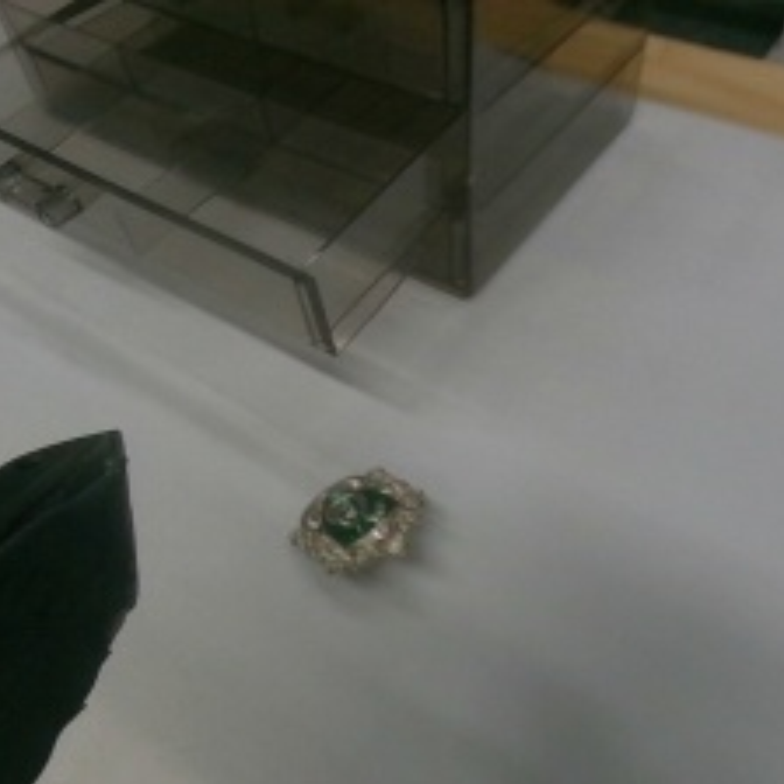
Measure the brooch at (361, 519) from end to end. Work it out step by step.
Physical size ≈ 3.2 cm
Edge pixels: (325, 568), (395, 476)
Size in pixels = sqrt((395 - 325)^2 + (568 - 476)^2) = 116 px
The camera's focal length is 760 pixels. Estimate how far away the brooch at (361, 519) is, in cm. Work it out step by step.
Distance = focal length * physical size / size in pixels = 760 * 3.2 / 116 = 21.0 cm
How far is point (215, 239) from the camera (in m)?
0.199
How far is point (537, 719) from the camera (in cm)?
18.3
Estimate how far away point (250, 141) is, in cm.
27.4
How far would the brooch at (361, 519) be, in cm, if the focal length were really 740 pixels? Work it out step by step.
Distance = focal length * physical size / size in pixels = 740 * 3.2 / 116 = 20.4 cm
